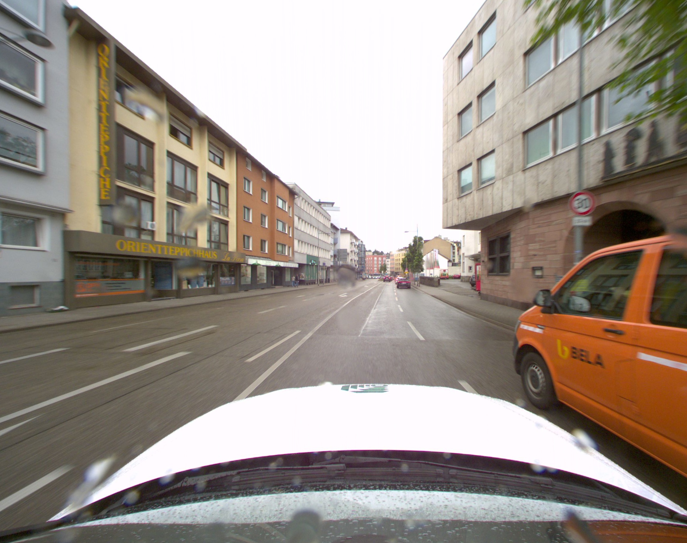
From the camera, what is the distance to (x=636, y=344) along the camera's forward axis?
2.01 m

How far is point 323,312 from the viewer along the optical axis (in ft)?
40.9

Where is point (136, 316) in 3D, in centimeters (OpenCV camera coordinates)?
(-889, 192, 1296)

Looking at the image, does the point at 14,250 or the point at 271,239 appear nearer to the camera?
the point at 14,250

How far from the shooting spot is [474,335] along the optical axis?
304 inches

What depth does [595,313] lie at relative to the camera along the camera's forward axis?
2473 mm

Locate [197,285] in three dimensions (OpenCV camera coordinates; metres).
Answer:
(-10.77, 1.03, 22.01)

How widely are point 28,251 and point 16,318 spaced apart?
2.62 meters

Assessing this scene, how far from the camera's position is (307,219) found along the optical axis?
47.6 metres

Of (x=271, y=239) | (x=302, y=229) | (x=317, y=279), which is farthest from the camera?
(x=317, y=279)

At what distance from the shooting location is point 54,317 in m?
11.9

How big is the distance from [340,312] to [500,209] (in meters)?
8.89

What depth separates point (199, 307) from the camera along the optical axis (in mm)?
16451

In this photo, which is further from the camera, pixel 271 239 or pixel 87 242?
pixel 271 239

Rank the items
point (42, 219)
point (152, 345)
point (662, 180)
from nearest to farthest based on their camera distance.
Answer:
point (152, 345)
point (662, 180)
point (42, 219)

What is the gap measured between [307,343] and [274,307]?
827cm

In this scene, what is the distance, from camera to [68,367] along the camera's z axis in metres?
5.26

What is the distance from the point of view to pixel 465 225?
669 inches

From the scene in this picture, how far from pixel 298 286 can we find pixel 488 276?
27186 mm

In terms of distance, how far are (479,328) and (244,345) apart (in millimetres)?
6895

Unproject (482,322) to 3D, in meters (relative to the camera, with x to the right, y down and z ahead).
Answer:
(5.04, 1.81, 10.00)

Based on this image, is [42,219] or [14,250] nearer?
[14,250]

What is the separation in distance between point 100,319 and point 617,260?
1572 centimetres
